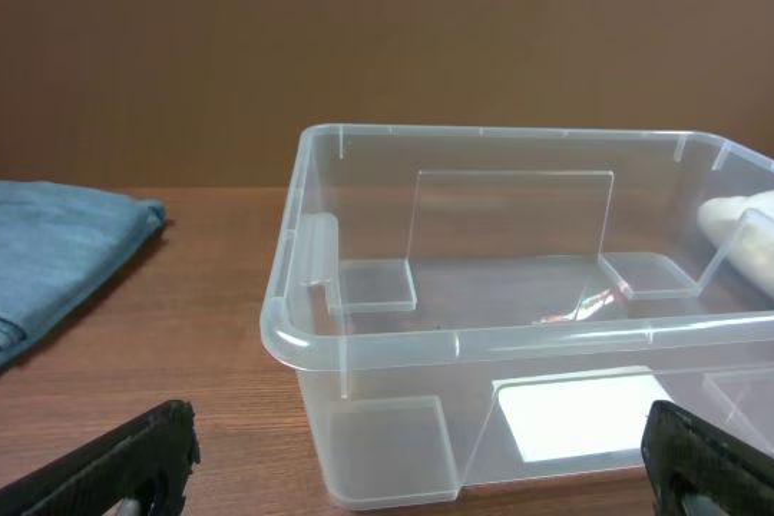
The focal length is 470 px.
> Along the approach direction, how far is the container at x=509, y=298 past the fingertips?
29 cm
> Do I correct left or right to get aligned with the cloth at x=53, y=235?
left
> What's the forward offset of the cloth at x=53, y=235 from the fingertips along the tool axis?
28 cm
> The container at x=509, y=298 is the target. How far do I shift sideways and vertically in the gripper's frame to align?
right 8 cm / down 15 cm
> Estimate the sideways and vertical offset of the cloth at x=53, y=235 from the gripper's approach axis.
left 31 cm / down 8 cm
